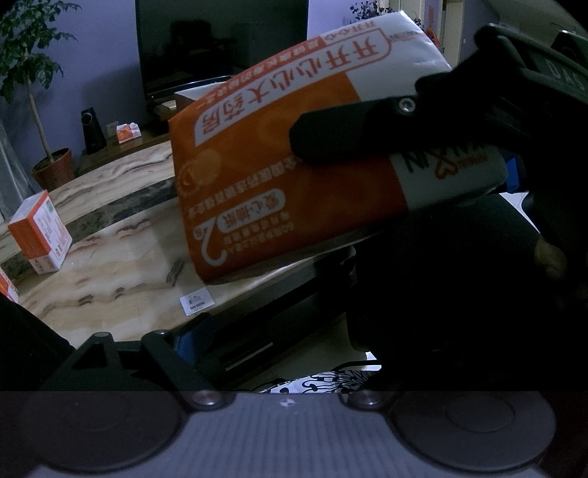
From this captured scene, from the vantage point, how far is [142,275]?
408mm

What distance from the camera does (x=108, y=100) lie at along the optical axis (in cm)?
120.5

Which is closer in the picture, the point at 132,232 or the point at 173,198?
the point at 132,232

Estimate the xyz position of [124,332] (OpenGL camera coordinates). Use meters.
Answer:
(-0.235, -0.115, -0.331)

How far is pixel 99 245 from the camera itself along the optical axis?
0.461 meters

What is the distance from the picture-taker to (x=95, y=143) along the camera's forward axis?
118.6 cm

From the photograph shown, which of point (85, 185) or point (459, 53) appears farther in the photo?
point (459, 53)

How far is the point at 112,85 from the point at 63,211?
1180 millimetres

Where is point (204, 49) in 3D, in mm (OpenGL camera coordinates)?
(-479, 1174, -1195)

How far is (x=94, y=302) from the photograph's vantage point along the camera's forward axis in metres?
0.363

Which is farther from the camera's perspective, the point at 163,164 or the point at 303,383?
the point at 163,164

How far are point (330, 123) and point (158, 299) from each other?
0.383 m

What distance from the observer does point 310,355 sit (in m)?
0.696

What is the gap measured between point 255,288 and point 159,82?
144.1 cm

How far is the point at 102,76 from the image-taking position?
1.080m

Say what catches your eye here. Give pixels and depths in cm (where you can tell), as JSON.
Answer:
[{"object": "potted plant", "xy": [52, 168]}, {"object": "marble table", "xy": [110, 271], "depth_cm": 41.2}]

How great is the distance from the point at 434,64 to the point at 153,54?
1.597 metres

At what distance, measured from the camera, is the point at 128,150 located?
117.9 cm
